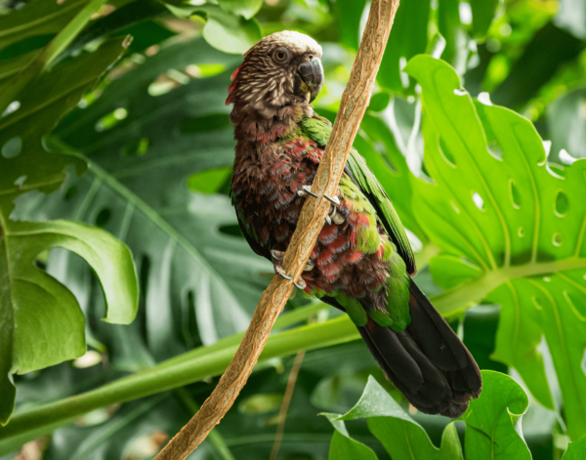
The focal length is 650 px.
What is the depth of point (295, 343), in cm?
61.9
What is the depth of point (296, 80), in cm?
52.6
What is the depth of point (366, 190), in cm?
52.2
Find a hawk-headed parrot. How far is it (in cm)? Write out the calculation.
Pixel: (349, 230)
Endpoints: (243, 61), (451, 415)
Size in pixels = sqrt((451 - 243)**2 + (415 - 61)**2) = 411 px
Physical size ~ 33.0 cm
Depth = focal length * physical size / size in pixels = 650 * 33.0 / 411 = 52.2 cm
